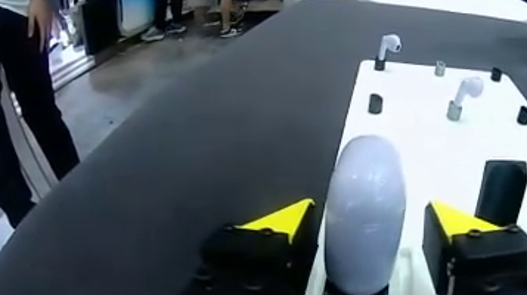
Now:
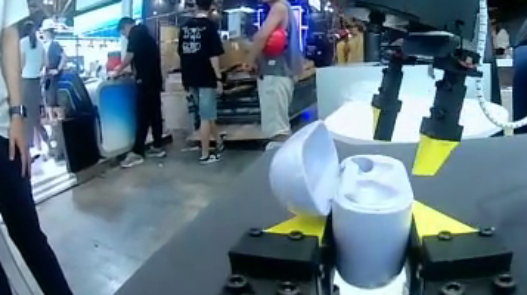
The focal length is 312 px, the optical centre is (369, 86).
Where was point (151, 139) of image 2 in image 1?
[170, 16]
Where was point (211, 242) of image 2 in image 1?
[241, 66]
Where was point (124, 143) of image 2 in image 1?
[145, 21]
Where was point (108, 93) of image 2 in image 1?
out of view
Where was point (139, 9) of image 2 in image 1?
out of view
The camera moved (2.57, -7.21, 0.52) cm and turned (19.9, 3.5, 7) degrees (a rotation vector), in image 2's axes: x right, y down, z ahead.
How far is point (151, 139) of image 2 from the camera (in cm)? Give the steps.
Same point in image 1: (170, 16)
Lens distortion: too large to triangulate
Depth ≈ 255.6 cm
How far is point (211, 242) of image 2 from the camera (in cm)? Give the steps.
Same point in image 1: (241, 66)
Lens distortion: too large to triangulate
Depth ≈ 28.1 cm
